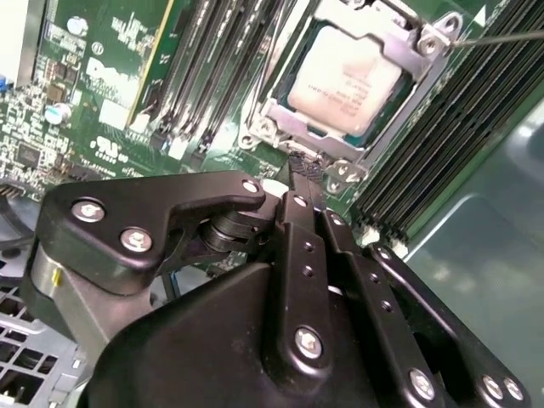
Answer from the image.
Question: Does the green circuit board near (x=100, y=71) come before or after the image centre in a right-to-left scan?
a: after b: before
Answer: a

Question: Could the gripper sweep through the whole right half of the photo and hit the part of the green circuit board near (x=100, y=71)?
a: no b: yes
Answer: a

